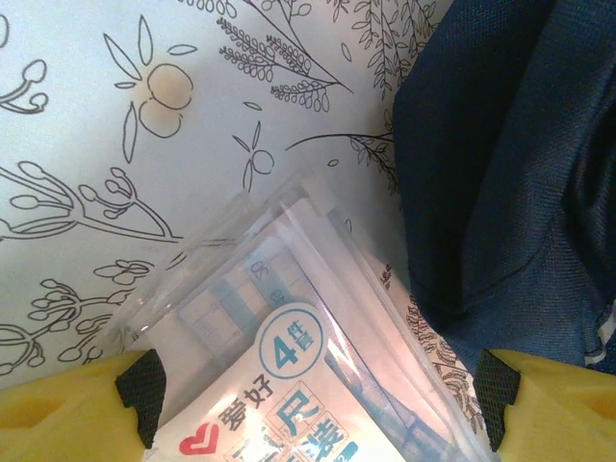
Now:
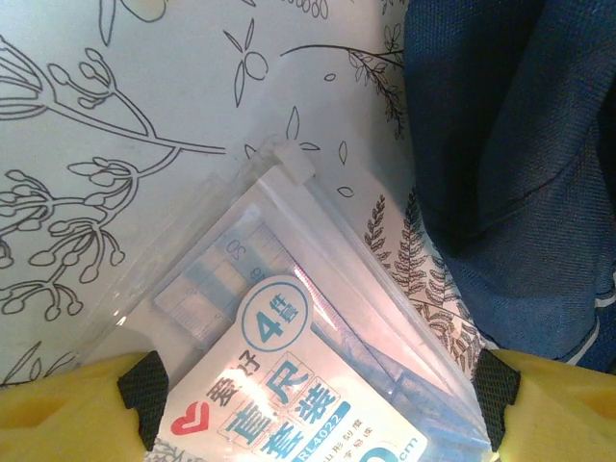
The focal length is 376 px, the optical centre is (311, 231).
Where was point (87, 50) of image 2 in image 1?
[112, 169]
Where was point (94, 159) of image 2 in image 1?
[117, 262]
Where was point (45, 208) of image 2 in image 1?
[74, 309]
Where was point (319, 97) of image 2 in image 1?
[323, 182]
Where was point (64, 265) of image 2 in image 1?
[89, 358]
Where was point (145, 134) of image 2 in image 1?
[162, 234]
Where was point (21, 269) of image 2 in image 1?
[51, 366]
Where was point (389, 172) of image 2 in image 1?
[394, 243]
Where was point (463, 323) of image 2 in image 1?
hidden
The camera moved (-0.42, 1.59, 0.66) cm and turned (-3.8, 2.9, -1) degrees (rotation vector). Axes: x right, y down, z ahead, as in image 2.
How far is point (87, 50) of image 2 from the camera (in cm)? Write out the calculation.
Same point in image 1: (112, 169)
Lens distortion: small
With the camera's turn undone = (112, 169) rotated by (3.8, -2.9, 1) degrees = (85, 137)
Shift in y = 137 - 50 = 87 px
Pixels from centre = 137 - 231 = -94 px
Depth = (focal length * move down - pixels from centre * move ahead) / shift = (376 * 1.59 - (-94) * 0.66) / 87 = (597.84 - (-62.04)) / 87 = 659.88 / 87 = 7.6 cm
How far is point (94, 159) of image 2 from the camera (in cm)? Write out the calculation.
Same point in image 1: (117, 262)
Lens distortion: small
With the camera's turn undone = (117, 262) rotated by (3.8, -2.9, 1) degrees = (93, 234)
Shift in y = 234 - 159 = 75 px
Pixels from centre = 234 - 231 = 3 px
Depth = (focal length * move down - pixels from centre * move ahead) / shift = (376 * 1.59 - 3 * 0.66) / 75 = (597.84 - 1.98) / 75 = 595.86 / 75 = 7.9 cm
